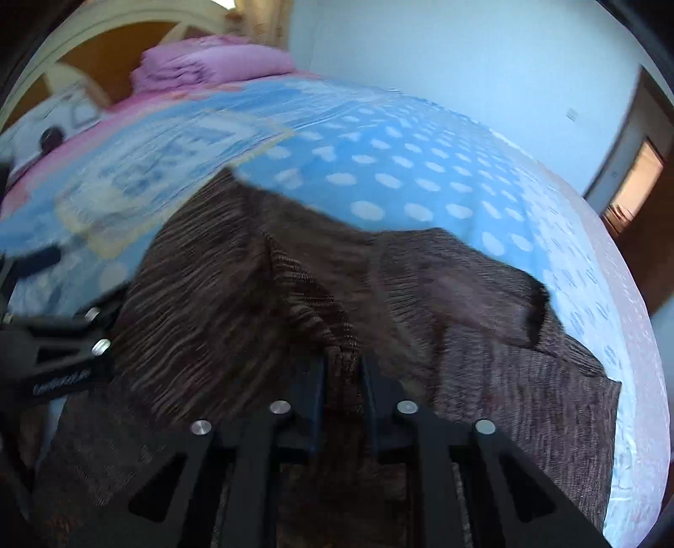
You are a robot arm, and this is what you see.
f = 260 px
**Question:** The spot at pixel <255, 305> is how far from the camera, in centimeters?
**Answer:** 13.9 centimeters

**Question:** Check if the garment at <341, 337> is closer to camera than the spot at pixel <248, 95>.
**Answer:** yes

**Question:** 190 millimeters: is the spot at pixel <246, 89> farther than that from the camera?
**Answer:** yes

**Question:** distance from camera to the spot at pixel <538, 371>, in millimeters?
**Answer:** 136 millimeters

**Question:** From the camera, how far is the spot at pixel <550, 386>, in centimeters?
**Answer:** 12.9 centimeters

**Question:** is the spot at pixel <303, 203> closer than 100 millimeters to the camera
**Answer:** no

